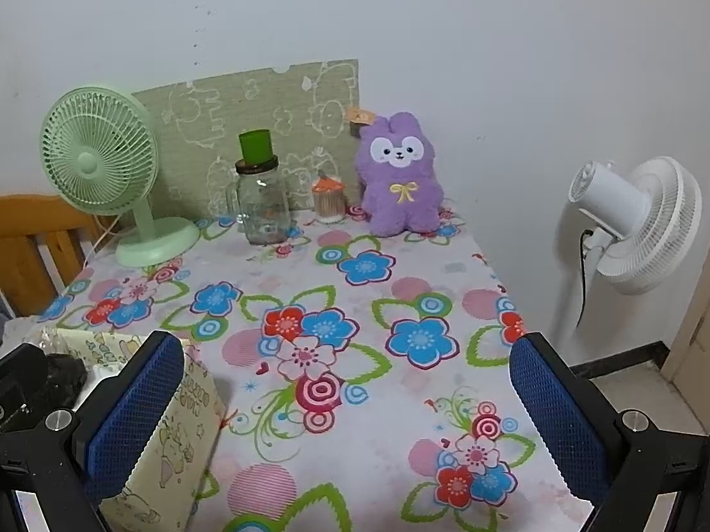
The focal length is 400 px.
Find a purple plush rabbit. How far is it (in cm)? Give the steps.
Position in the image: (404, 196)
Endpoints: (363, 180), (432, 169)
Apparent size = sqrt((432 - 363)^2 + (180 - 169)^2) = 70 px
Real size ≈ 12.1 cm
Depth = focal length * real size / apparent size = 400 * 12.1 / 70 = 69.1 cm
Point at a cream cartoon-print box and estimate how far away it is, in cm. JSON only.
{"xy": [165, 482], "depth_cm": 21.3}
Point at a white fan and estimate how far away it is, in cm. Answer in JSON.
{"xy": [645, 216], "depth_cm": 59.2}
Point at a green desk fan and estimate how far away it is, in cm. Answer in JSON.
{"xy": [98, 143], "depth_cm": 49.6}
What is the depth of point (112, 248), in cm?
70.8
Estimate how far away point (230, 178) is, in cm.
77.3
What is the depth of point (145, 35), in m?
0.639
